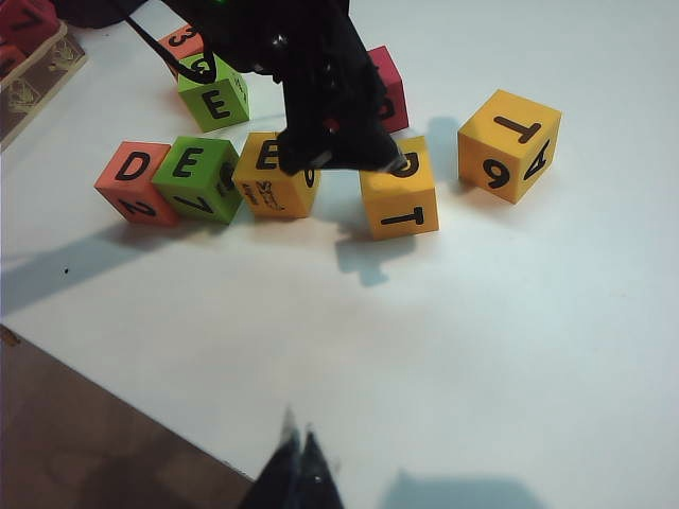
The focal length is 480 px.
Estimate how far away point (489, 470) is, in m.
0.27
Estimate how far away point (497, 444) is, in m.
0.28
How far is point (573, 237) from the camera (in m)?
0.34
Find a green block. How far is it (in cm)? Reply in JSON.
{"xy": [192, 179], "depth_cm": 37.5}
